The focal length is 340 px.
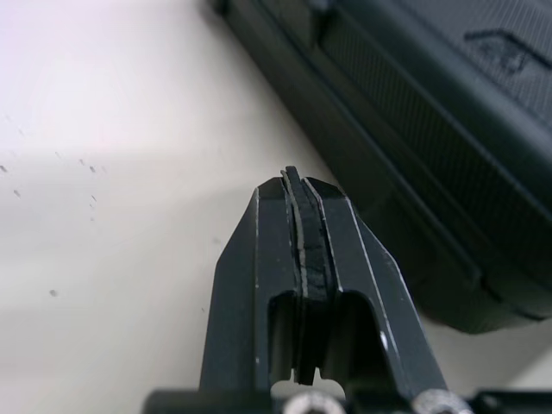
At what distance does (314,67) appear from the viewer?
0.117 meters

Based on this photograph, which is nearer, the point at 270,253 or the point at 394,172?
the point at 270,253

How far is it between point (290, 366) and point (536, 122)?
0.070 m

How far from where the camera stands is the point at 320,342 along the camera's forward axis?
60mm

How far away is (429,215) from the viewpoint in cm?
8.3

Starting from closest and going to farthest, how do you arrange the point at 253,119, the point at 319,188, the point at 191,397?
the point at 191,397 → the point at 319,188 → the point at 253,119

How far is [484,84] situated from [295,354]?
70 millimetres

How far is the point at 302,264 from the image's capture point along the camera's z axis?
60 mm

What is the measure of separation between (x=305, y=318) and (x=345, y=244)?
15mm

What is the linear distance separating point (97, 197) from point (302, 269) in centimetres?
7.6

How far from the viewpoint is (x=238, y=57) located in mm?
160

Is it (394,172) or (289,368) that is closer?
(289,368)

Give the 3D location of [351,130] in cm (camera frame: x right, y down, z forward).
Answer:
(2.3, -2.3, 10.5)

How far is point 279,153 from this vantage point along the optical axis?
0.122 m

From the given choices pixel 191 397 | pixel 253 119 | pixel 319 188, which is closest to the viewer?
pixel 191 397

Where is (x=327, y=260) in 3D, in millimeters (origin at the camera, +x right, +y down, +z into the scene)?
(9, 10, 61)

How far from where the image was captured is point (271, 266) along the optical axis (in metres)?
0.059

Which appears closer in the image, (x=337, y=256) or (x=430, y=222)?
(x=337, y=256)

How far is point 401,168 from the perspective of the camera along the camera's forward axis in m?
0.088

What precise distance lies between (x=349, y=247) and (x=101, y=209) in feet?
0.256

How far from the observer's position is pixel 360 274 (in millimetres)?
58

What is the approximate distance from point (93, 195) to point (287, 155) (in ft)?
0.213

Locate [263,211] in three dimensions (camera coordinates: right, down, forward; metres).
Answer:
(-0.003, 0.001, 0.069)
